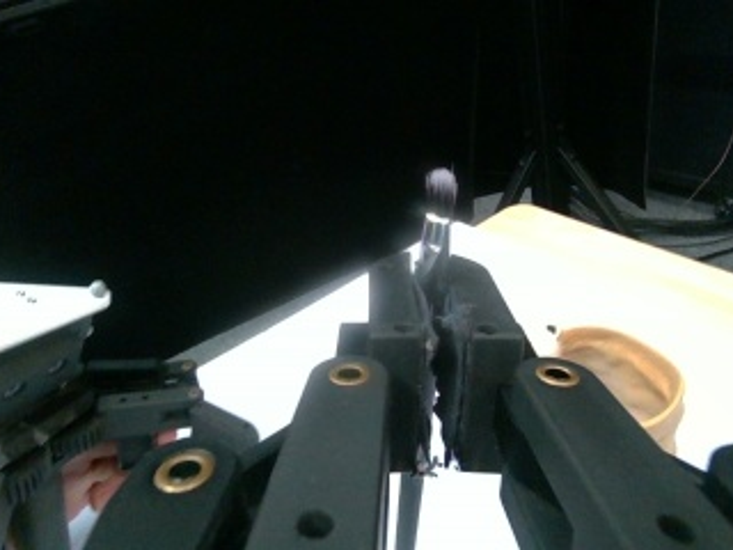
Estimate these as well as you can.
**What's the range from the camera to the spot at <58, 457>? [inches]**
Roughly 8.8in from the viewpoint.

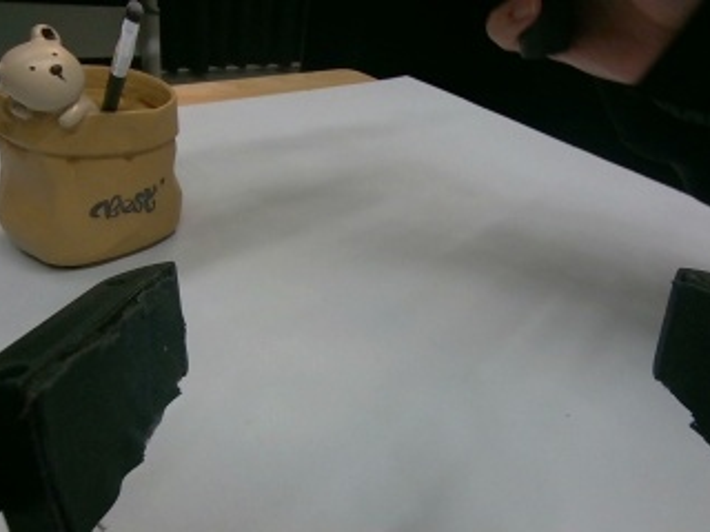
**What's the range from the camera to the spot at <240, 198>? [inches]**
Roughly 12.8in from the viewpoint.

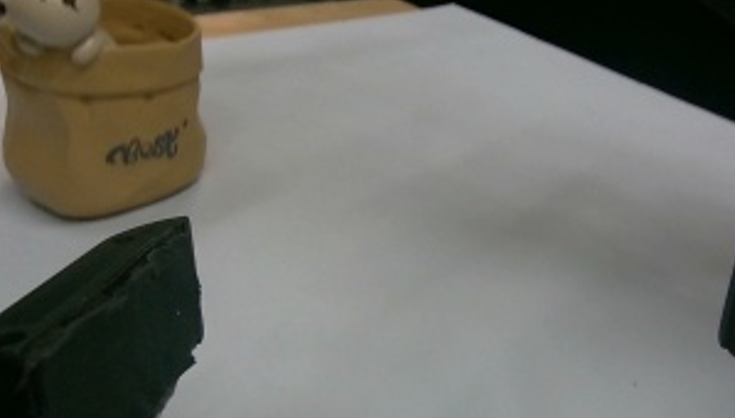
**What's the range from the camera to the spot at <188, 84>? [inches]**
Roughly 9.7in from the viewpoint.

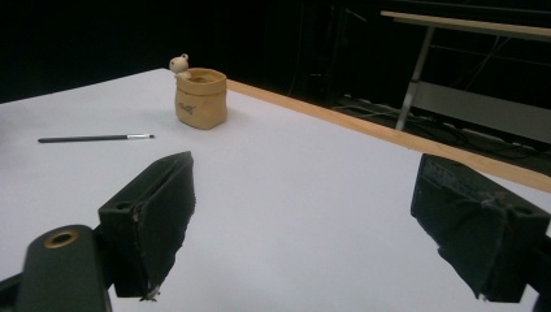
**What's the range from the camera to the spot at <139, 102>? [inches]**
Roughly 20.5in from the viewpoint.

